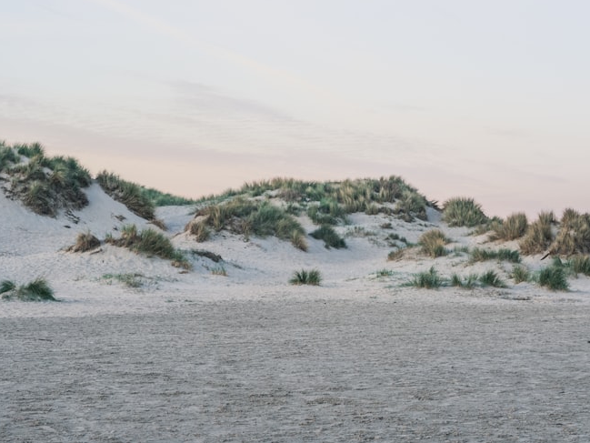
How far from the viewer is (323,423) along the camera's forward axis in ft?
16.2

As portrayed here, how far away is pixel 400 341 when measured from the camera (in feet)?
28.9

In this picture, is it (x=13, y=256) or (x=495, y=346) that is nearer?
(x=495, y=346)

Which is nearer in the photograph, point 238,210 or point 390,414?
point 390,414

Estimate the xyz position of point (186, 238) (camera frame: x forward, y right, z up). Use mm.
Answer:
(24586, -3073, -490)

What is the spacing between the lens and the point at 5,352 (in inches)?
308

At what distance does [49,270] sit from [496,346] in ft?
37.6

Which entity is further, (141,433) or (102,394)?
(102,394)

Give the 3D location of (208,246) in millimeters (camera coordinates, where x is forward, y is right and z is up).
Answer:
(23367, -2332, -687)

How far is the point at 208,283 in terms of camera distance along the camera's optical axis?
1706 centimetres

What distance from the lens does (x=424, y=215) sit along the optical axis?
111 feet

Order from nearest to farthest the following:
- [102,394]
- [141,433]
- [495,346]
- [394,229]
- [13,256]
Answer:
[141,433]
[102,394]
[495,346]
[13,256]
[394,229]

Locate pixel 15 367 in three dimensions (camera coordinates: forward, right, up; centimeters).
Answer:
(698, -224, -116)

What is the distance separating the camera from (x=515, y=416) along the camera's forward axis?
5154 millimetres

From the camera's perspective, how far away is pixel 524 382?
633 centimetres

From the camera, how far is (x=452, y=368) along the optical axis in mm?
6985

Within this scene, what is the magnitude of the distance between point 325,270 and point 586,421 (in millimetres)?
17122

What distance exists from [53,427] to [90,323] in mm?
5747

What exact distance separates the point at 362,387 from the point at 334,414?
3.24 feet

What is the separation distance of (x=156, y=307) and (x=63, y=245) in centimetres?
1021

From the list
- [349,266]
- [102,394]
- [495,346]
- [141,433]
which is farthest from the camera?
[349,266]

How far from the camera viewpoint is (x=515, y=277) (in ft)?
55.1

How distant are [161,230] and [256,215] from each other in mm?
2899
